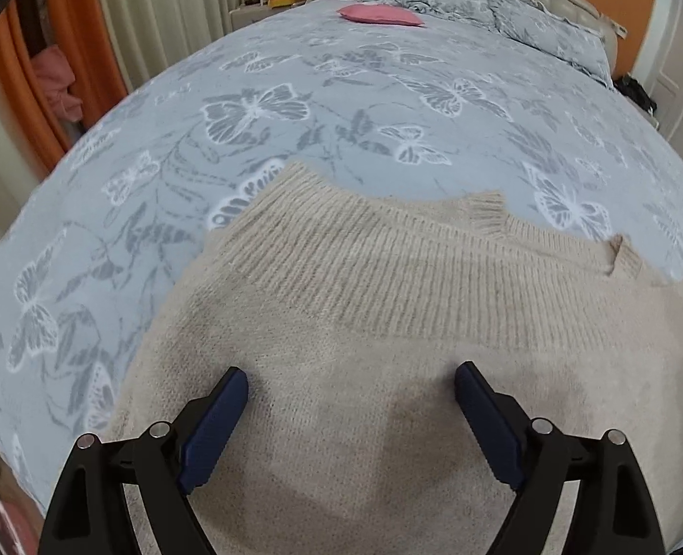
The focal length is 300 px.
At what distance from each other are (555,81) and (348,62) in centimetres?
59.9

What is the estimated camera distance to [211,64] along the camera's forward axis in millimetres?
403

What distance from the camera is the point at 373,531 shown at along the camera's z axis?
78 millimetres

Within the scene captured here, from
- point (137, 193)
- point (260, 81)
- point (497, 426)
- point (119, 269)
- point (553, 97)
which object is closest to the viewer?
point (497, 426)

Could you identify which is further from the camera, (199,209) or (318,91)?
(318,91)

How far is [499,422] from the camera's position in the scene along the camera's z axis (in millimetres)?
70

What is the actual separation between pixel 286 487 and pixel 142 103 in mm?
527

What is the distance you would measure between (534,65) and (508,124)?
0.633m

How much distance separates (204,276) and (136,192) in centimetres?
17.7

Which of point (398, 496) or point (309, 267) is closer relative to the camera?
point (398, 496)

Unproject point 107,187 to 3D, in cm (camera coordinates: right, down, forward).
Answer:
(-23.9, -9.4, 22.2)

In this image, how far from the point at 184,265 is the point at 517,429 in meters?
0.193

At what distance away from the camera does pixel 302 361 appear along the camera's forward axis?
0.114m

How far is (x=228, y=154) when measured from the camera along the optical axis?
234 mm

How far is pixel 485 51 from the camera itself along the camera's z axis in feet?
1.755

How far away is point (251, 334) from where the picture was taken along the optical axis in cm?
11.5

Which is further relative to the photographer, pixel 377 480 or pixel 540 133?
pixel 540 133

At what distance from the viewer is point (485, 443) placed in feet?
0.247

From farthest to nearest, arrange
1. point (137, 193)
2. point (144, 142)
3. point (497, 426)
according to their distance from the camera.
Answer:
point (144, 142) > point (137, 193) > point (497, 426)

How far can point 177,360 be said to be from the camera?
3.96 inches

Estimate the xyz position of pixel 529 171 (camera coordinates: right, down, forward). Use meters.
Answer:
(0.187, -0.107, 0.238)

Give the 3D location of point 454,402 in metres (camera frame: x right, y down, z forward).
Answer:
(0.045, 0.050, 0.105)

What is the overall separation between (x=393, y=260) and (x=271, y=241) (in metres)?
0.058
